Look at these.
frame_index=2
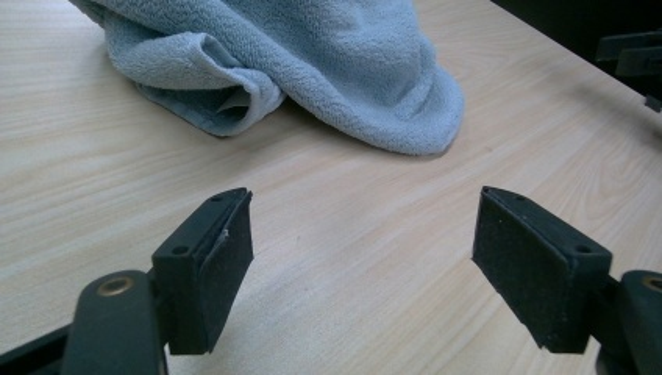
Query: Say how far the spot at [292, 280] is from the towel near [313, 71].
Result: 0.117 m
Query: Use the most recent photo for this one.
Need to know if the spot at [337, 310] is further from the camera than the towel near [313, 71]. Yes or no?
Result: no
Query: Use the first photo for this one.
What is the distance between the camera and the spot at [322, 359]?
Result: 0.133 m
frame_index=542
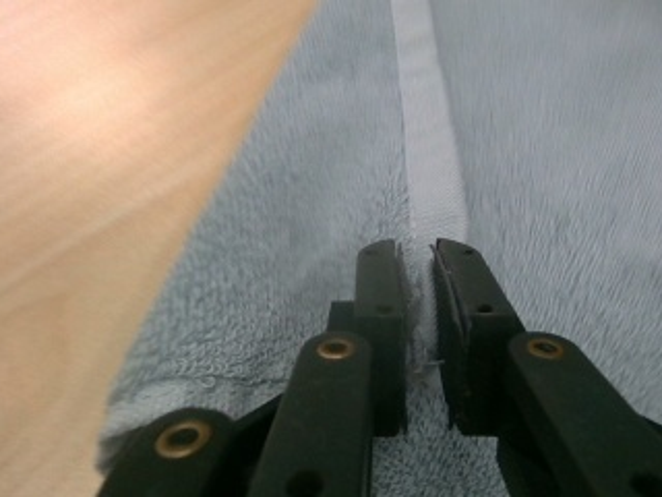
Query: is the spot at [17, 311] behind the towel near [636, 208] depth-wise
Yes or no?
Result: no
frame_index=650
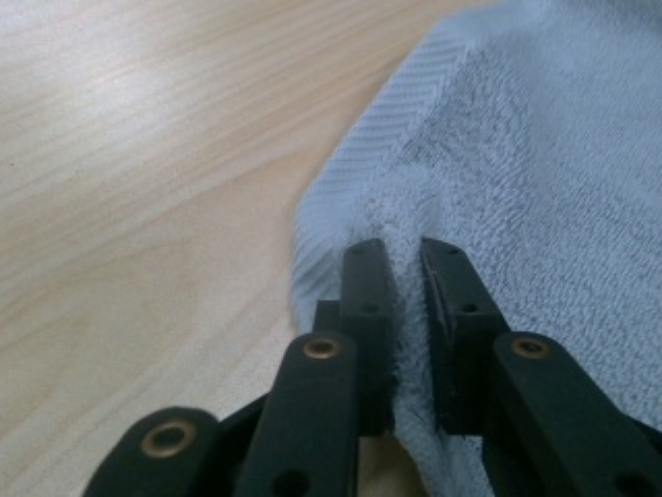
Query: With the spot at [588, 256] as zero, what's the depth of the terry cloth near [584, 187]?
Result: 0.024 m
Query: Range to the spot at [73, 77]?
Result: 0.160 m
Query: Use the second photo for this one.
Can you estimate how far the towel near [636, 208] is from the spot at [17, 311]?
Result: 0.200 m
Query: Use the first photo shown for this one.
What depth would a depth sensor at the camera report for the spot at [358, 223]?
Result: 0.181 m
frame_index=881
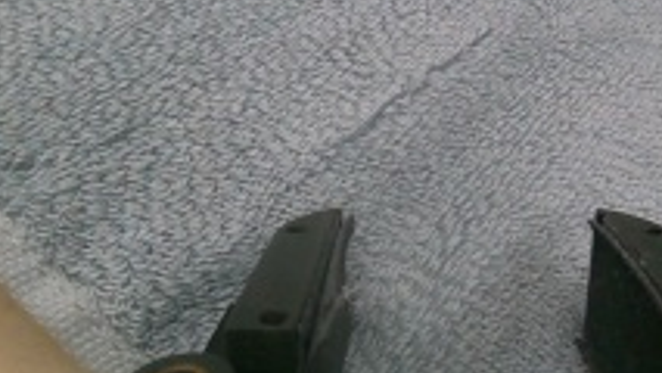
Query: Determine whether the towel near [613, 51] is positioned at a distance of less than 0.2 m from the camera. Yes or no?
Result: yes
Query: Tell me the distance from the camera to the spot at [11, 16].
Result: 0.136 m
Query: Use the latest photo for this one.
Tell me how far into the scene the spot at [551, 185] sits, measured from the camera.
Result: 0.135 m
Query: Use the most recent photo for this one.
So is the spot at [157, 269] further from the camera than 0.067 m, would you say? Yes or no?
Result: yes
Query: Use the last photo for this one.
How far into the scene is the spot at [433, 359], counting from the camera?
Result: 0.101 m
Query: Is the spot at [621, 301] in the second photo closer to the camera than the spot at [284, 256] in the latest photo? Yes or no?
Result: no
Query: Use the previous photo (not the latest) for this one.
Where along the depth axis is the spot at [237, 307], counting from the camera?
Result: 0.123 m
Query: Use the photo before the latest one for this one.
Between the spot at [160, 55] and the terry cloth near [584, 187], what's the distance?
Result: 0.160 m
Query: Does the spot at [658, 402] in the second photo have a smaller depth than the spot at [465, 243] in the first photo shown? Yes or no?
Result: yes
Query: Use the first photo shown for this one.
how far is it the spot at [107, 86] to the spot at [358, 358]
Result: 0.191 m
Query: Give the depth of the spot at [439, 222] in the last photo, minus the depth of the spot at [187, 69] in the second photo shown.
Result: -0.062 m
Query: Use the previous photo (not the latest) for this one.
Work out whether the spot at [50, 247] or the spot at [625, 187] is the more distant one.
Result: the spot at [625, 187]
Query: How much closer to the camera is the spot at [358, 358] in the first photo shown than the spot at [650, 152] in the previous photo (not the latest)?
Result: 0.026 m
